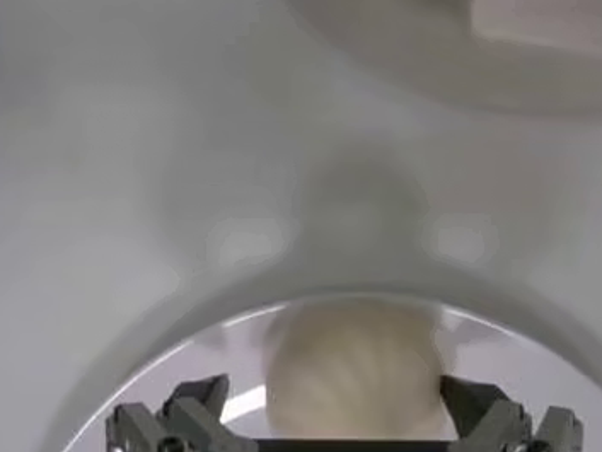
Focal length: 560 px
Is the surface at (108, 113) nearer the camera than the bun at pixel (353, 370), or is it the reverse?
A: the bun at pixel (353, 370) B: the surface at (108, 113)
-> A
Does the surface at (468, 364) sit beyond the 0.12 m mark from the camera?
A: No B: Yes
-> B
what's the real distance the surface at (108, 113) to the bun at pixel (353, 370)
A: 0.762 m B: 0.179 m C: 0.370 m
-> B
